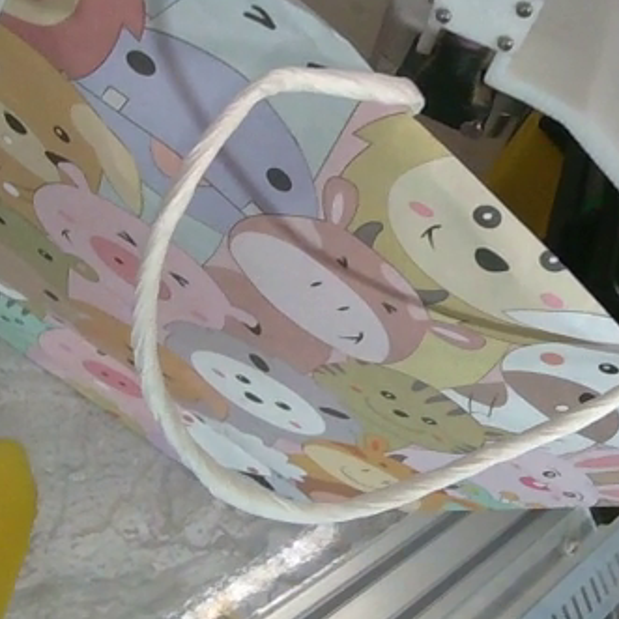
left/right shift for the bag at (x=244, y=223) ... Left: 1.4 inches
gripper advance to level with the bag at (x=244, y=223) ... 3.4 inches
